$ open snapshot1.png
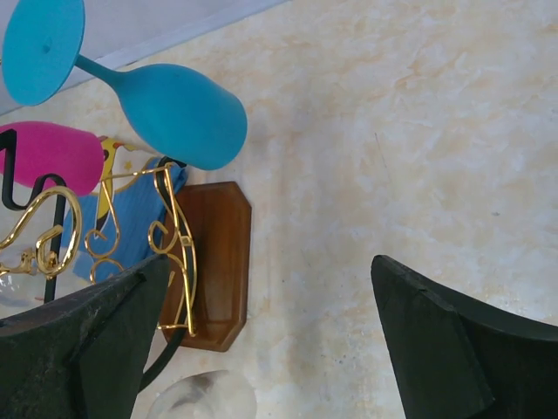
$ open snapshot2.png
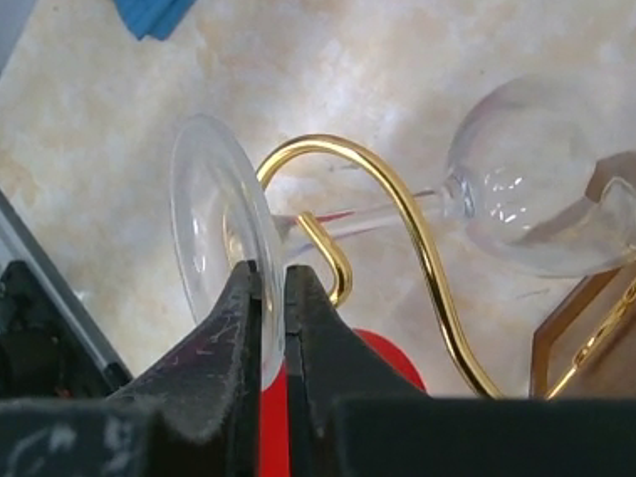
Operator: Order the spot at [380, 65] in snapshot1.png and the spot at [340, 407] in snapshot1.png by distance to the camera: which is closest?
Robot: spot at [340, 407] in snapshot1.png
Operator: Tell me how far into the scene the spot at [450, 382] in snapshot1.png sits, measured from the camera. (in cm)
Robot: 8.4
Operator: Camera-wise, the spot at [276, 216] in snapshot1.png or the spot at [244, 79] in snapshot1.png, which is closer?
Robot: spot at [276, 216] in snapshot1.png
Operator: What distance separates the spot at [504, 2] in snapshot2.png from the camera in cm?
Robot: 38.7
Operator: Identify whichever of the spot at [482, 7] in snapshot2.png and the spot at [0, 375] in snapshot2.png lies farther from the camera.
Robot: spot at [0, 375] in snapshot2.png
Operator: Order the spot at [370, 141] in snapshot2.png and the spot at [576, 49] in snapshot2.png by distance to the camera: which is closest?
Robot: spot at [576, 49] in snapshot2.png
